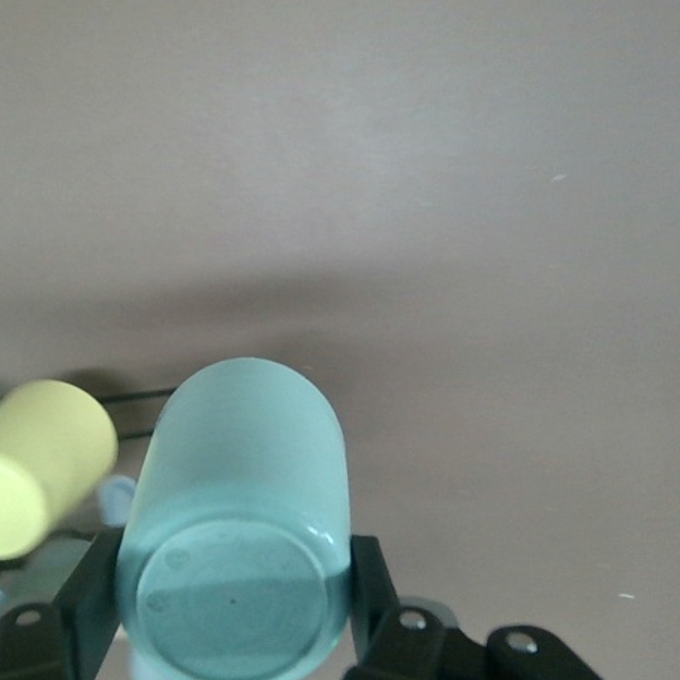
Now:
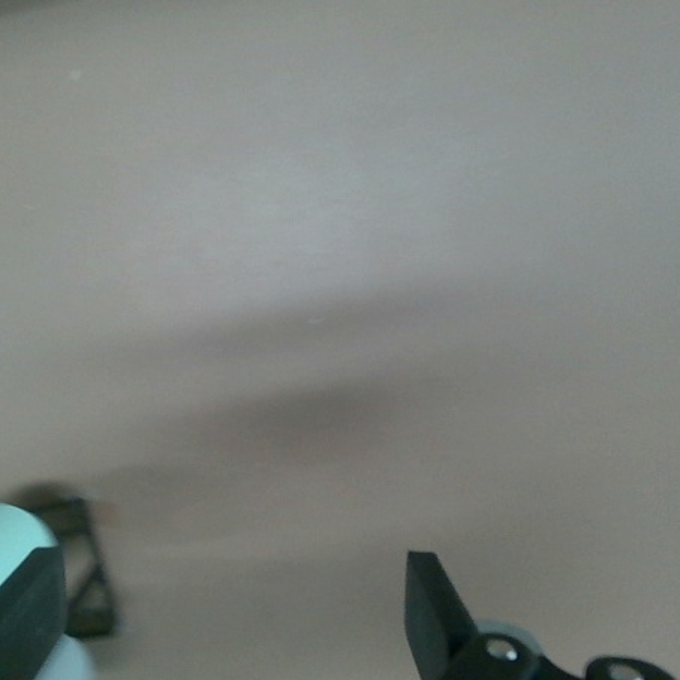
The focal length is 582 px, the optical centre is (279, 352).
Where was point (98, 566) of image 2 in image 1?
hidden
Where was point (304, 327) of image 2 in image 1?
[552, 182]
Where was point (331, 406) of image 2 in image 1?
[568, 288]
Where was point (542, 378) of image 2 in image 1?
out of view
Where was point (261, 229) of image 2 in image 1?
[518, 45]
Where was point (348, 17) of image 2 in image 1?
out of view
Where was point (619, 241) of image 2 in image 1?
out of view
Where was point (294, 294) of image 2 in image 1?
[546, 137]
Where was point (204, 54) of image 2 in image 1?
out of view
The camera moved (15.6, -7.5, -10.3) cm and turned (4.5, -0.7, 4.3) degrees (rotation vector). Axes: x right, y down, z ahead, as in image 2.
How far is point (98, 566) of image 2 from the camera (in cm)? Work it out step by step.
In image 1: hidden, so can't triangulate
Estimated depth ≈ 52.1 cm
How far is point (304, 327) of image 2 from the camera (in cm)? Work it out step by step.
In image 1: (552, 182)
Lens distortion: small
With the camera's turn undone = (552, 182) rotated by (-4.5, 0.7, -4.3) degrees = (543, 210)
Parallax in x = 543 - 304 = 239 px
Pixels from centre = 543 - 279 = 264 px
Depth = (focal length * move right - pixels from centre * move ahead) / parallax = (582 * 15.6 - 264 * (-10.3)) / 239 = (9079.2 - (-2719.2)) / 239 = 11798.4 / 239 = 49.4 cm
